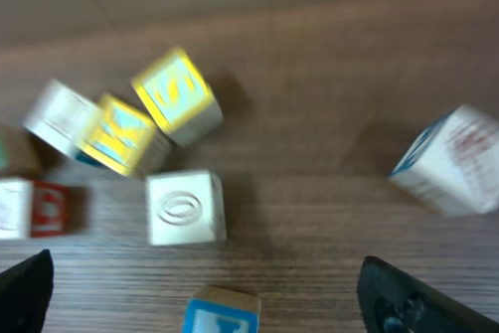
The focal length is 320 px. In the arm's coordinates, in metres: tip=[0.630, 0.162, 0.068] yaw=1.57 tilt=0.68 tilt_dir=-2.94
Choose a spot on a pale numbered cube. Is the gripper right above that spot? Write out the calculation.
Pale numbered cube: at (185, 204)
Spot straight below the gripper: (229, 254)
Error right in the image ≈ -0.017 m
Error up in the image ≈ 0.023 m
Image right, in the arm's axes = (cos(yaw), sin(yaw)) = (cos(1.57), sin(1.57)) = (0.001, 1.000)
Image up, in the arm's axes = (-sin(yaw), cos(yaw)) = (-1.000, 0.001)
Move = error right · image right + error up · image up = -0.017 · (0.001, 1.000) + 0.023 · (-1.000, 0.001) = (-0.023, -0.017) m
Goal = tip + move = (0.630, 0.162) + (-0.023, -0.017) = (0.607, 0.145) m
Length of the move = √((-0.023)² + (-0.017)²) = 0.029 m
Lined up (within 0.02 m)? 0.029 ≥ 0.02, so no
